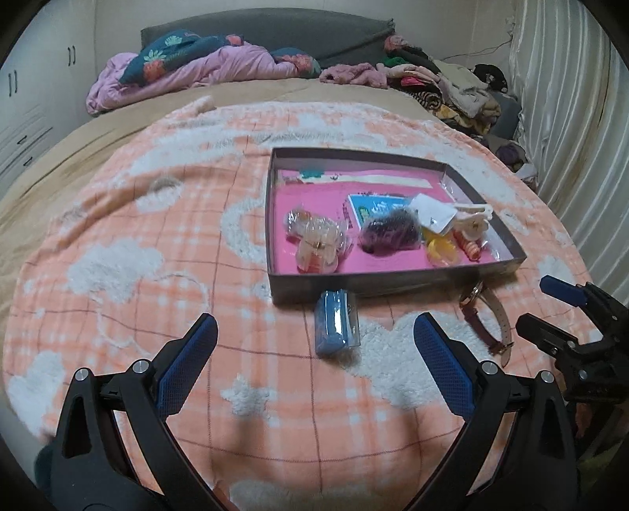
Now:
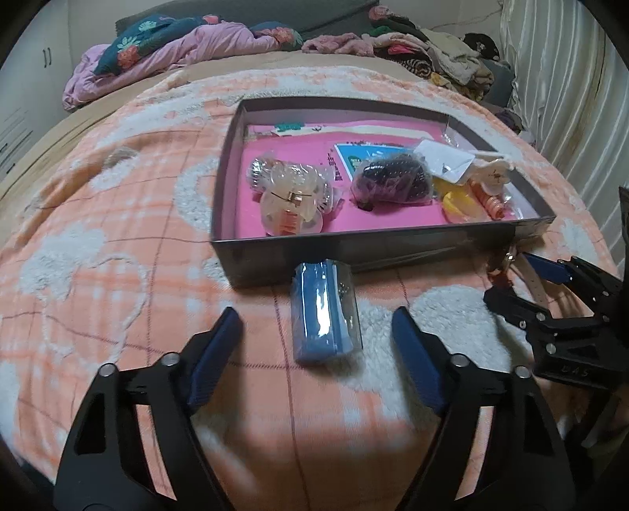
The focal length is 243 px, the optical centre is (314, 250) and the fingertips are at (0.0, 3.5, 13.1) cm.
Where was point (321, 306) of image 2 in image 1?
[336, 318]
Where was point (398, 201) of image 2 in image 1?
[393, 246]
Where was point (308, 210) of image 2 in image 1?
[329, 255]
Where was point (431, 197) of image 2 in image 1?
[420, 242]
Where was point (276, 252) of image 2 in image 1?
[305, 283]
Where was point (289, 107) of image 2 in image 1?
[312, 156]
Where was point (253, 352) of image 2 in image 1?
[288, 346]
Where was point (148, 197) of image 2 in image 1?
[198, 227]
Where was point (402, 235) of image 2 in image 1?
[393, 274]
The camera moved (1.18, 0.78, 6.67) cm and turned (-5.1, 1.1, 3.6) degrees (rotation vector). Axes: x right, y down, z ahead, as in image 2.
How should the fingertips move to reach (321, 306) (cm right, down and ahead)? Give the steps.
Match in image 1: (336, 318)
Lens distortion: too large to triangulate
Depth by eye ≈ 9.8 cm
Right of the camera = (x − centre x) × depth / focal length = (321 − 314) × 9.8 / 243 = 0.3 cm
Down from the camera = (y − centre y) × depth / focal length = (306 − 250) × 9.8 / 243 = 2.3 cm
Offset = (right, down, depth) − fingertips = (0.3, 2.3, 9.8) − (0.0, 3.5, 13.1) = (0.3, -1.2, -3.3) cm
Would the fingertips close on that exact spot? no
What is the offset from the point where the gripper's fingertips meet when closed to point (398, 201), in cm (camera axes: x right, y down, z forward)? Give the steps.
Match in image 1: (393, 246)
Lens distortion: too large to triangulate
Depth by eye ≈ 17.7 cm
Right of the camera ≈ 6.5 cm
Down from the camera ≈ -3.8 cm
Offset = (right, down, depth) − fingertips = (6.5, -3.8, 17.7) − (0.0, 3.5, 13.1) = (6.5, -7.3, 4.6) cm
Would the fingertips close on that exact spot? no
